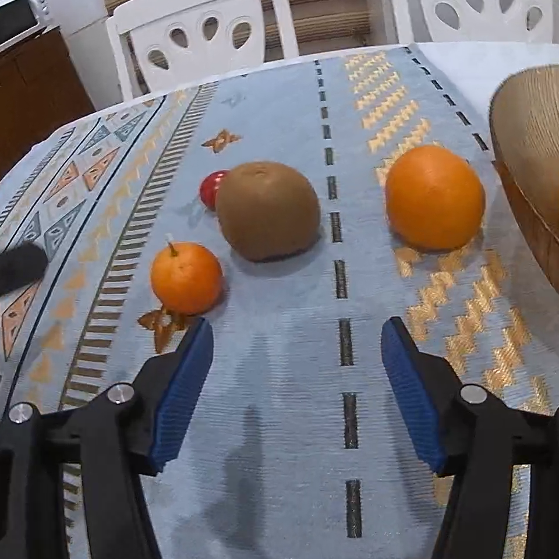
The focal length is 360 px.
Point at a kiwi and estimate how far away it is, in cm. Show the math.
Pixel: (265, 203)
Opposite edges: (217, 217), (318, 202)
Span in pixels = √((318 - 217)² + (217 - 202)²) = 102 px
True span ≈ 5.7 cm
Distance = focal length × true span / span in pixels = 360 × 5.7 / 102 = 20.1 cm
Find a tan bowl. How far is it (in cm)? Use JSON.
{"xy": [556, 119], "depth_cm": 19.6}
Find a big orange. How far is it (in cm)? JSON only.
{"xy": [434, 195], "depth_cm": 16.5}
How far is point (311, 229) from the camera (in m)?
0.201
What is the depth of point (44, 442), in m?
0.056
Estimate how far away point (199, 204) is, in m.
0.275
